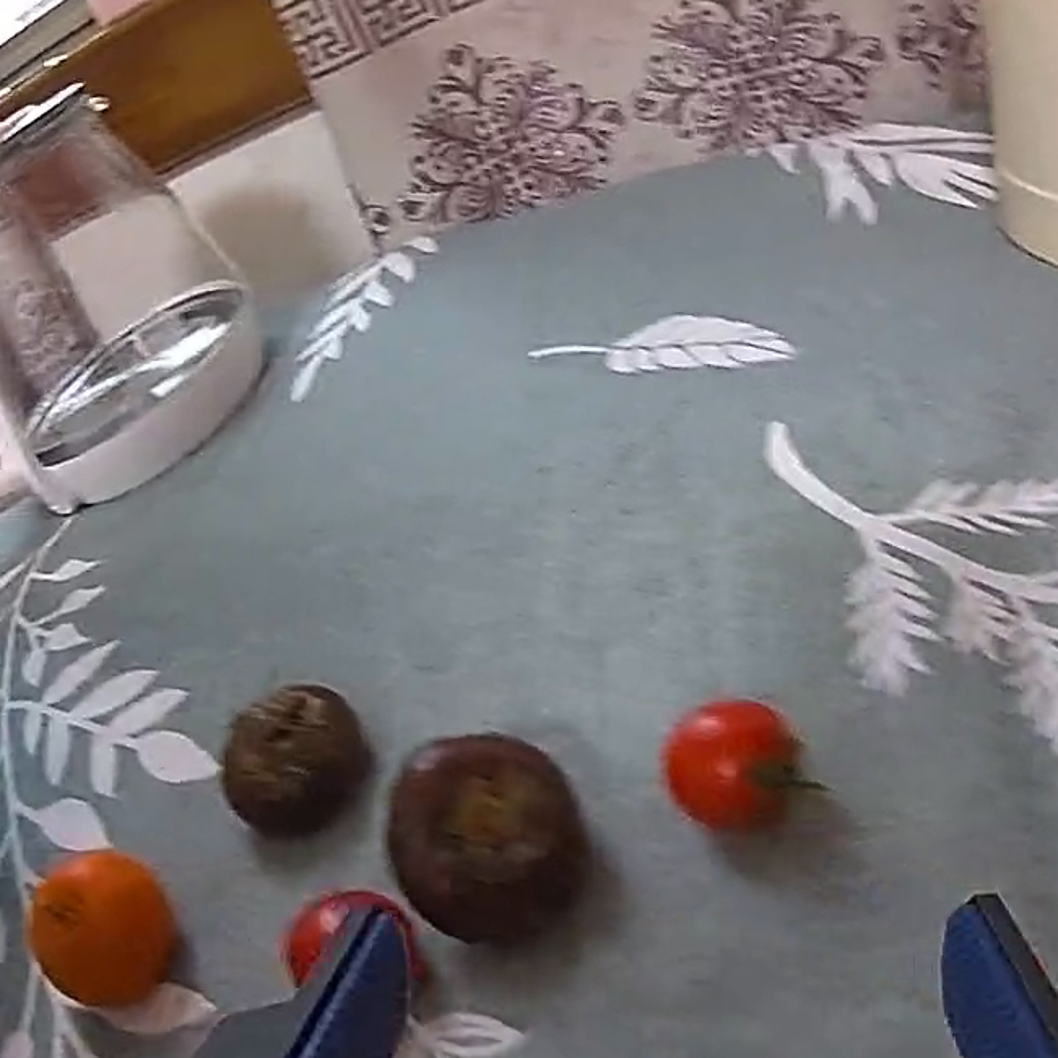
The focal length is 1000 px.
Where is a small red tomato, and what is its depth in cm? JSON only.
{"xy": [733, 753], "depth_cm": 19.5}
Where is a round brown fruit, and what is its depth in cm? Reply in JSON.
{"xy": [489, 857], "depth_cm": 19.4}
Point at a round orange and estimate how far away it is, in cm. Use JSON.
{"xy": [101, 930], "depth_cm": 20.4}
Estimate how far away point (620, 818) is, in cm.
21.9
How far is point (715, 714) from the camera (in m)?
0.201
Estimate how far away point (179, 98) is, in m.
0.525
